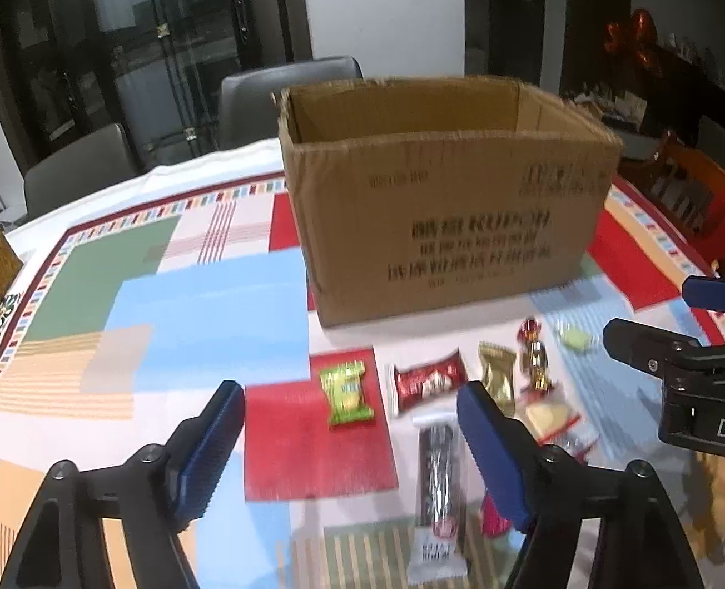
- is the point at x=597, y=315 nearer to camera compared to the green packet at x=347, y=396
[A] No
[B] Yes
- A
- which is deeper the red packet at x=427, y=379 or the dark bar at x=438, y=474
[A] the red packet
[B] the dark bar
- A
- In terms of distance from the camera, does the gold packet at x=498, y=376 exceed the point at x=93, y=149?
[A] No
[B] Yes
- A
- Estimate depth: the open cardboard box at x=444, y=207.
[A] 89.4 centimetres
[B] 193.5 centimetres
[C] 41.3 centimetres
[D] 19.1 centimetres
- D
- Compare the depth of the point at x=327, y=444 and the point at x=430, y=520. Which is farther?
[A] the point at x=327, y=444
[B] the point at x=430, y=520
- A
